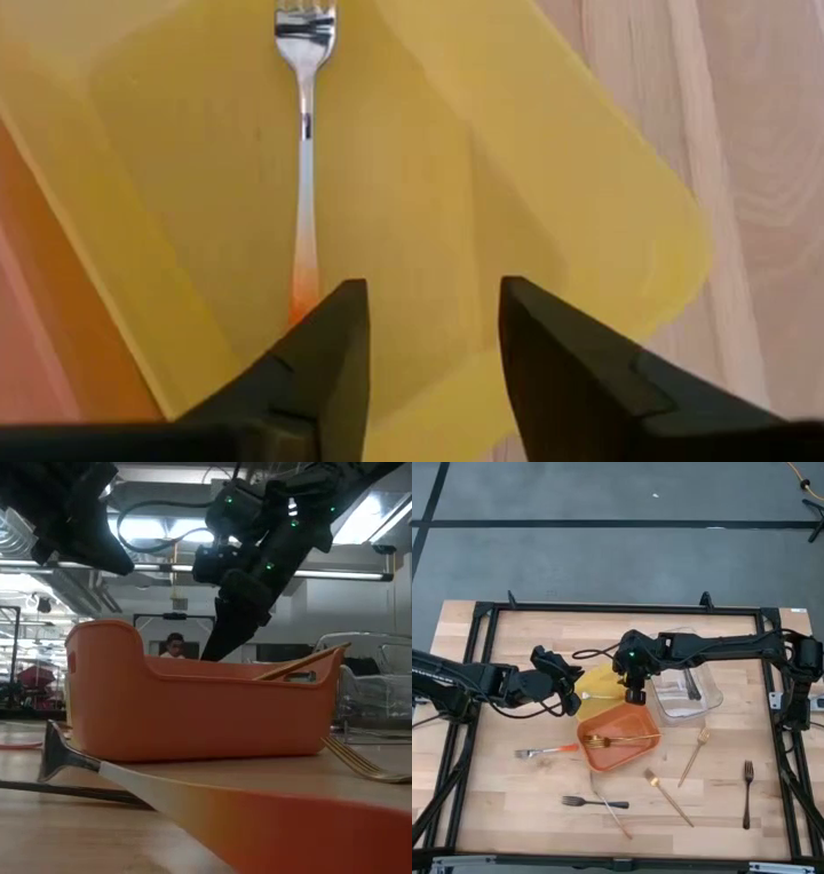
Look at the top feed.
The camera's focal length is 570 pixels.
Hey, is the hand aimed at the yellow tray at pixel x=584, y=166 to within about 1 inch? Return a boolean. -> false
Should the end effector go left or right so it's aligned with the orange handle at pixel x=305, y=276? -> left
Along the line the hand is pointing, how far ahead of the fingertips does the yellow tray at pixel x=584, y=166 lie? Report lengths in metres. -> 0.104 metres
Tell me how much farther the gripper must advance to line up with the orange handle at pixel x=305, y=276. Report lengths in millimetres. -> 79 millimetres
